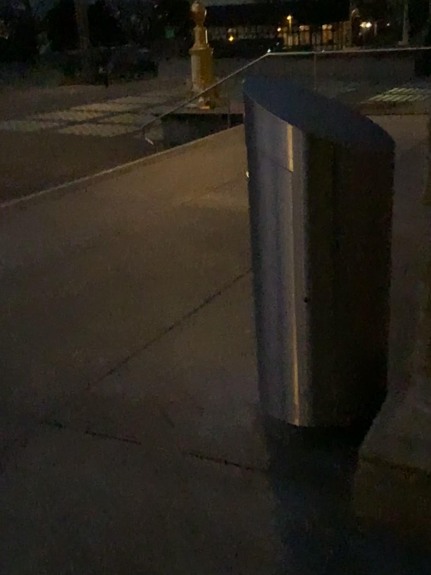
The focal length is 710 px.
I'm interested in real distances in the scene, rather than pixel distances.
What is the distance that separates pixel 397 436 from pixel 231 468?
662 millimetres

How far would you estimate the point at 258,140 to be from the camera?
231 cm

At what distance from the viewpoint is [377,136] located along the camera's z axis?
232 centimetres

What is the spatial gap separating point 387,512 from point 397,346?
0.57m

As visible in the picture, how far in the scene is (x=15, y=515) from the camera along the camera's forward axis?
2.30m

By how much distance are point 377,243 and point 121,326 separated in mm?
1737

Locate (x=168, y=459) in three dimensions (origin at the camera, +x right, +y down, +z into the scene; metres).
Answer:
(-0.17, 0.62, 2.54)

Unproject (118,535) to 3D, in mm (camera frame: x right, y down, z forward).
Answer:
(-300, 768, 2166)

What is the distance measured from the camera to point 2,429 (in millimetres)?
2825

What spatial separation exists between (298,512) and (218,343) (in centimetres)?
134

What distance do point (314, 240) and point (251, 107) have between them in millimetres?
481

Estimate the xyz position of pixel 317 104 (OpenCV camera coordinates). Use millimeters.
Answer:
(338, -603, 2352)

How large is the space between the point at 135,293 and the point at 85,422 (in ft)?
4.62

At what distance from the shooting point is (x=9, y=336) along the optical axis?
368cm

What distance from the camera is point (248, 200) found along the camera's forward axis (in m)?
2.39

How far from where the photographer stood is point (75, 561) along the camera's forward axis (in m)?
2.07

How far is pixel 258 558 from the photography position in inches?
80.0

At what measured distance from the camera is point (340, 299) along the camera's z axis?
239 cm
